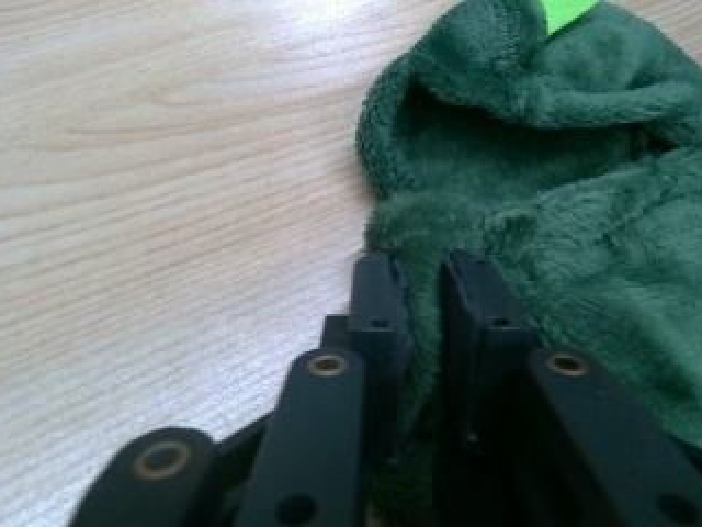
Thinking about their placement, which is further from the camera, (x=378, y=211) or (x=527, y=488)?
(x=378, y=211)

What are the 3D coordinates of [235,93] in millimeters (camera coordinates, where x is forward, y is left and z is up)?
(134, 32, 47)

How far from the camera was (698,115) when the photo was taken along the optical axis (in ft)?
0.383

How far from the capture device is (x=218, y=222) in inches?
4.62

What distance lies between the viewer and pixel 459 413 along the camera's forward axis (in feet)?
0.250

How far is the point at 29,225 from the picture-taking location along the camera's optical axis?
11.2cm

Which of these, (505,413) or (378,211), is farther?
(378,211)

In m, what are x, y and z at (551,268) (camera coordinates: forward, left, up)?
(0.096, -0.041, -0.001)

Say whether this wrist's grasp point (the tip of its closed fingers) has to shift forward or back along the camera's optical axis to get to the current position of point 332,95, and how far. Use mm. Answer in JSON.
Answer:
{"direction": "forward", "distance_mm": 24}

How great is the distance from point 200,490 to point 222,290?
0.205 feet

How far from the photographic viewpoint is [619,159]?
0.394ft

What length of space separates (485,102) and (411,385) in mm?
71

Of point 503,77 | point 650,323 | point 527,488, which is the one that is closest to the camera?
point 527,488

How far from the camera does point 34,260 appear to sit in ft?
0.356

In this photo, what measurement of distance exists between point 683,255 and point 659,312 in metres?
0.016

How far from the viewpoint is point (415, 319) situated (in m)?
0.084

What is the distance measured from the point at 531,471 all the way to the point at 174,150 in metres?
0.109

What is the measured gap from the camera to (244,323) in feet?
0.355

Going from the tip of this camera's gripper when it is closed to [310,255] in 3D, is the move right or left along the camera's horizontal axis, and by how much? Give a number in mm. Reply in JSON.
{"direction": "left", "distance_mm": 24}

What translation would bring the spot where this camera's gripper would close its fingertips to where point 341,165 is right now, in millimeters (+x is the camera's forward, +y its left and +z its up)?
(15, 17, 34)

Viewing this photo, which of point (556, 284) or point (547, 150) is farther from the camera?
point (547, 150)

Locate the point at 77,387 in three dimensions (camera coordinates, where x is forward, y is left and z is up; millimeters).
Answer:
(99, 56, -25)

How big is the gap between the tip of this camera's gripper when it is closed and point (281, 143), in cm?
5.4

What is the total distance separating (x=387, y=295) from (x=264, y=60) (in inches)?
3.71

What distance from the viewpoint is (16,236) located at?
11.0cm

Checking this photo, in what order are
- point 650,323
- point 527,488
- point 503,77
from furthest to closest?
point 503,77 → point 650,323 → point 527,488

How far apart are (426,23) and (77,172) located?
0.113m
